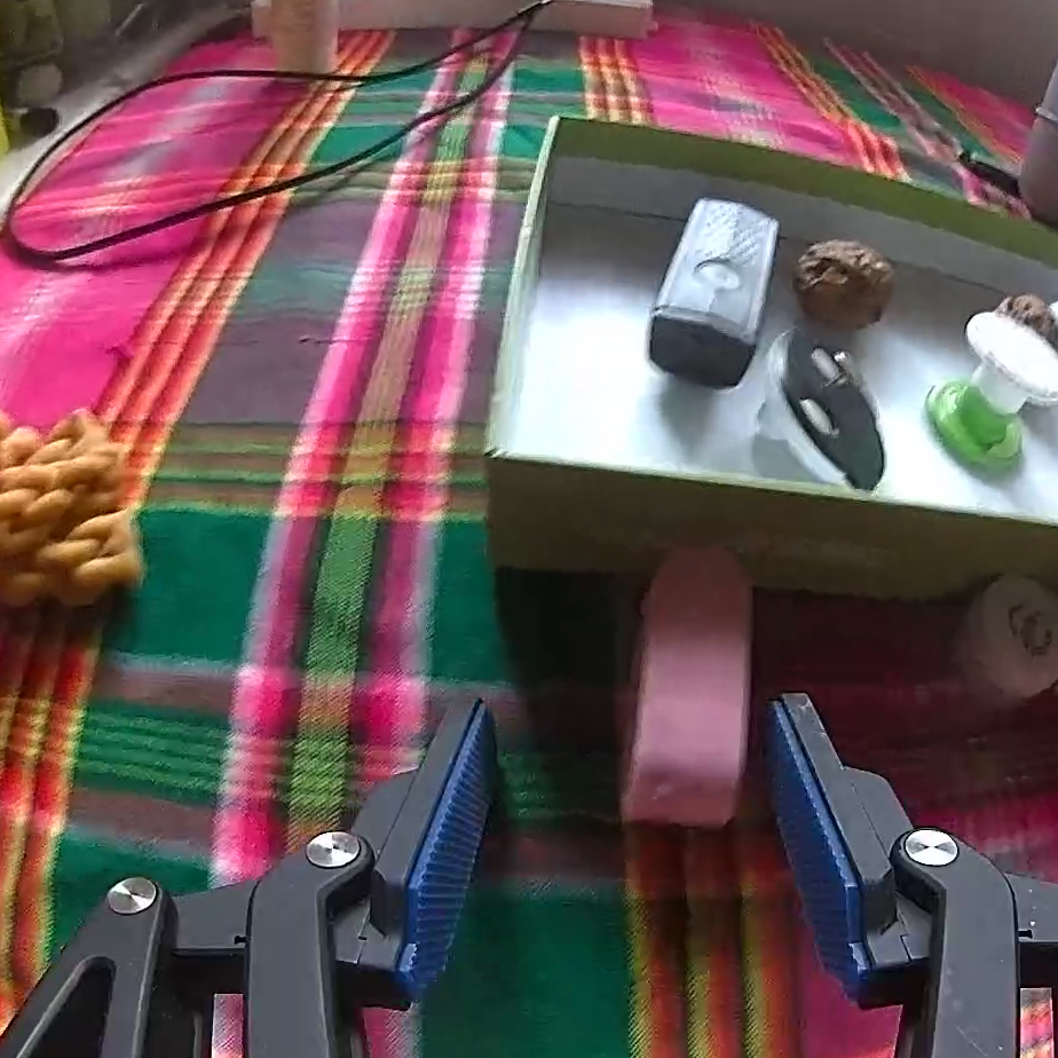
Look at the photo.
**Question:** Give me the width of the pink case, please. In cm, please. Just the number.
**Answer:** 1.9

